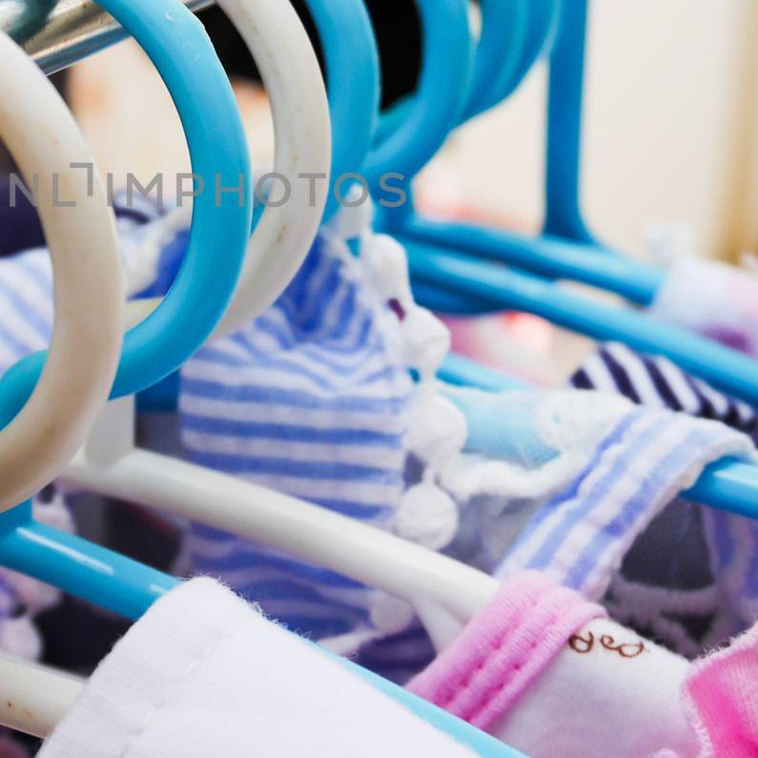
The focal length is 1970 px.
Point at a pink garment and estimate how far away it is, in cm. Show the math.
Pixel: (503, 650)
Edge pixels: (435, 705), (571, 590)
Size in the image = √((571 - 435)² + (705 - 590)²) = 178 px
True size ≈ 3.0 cm
Depth = focal length · true size / size in the image = 1970 · 3.0 / 178 = 33.2 cm
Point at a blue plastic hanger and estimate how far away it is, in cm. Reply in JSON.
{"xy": [193, 107], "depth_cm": 29.6}
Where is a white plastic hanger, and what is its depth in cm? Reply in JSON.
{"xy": [113, 430], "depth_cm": 35.9}
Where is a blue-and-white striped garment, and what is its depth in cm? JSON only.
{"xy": [259, 429], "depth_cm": 38.0}
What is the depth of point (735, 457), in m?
0.363
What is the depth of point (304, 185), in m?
0.326
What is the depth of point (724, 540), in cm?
38.0
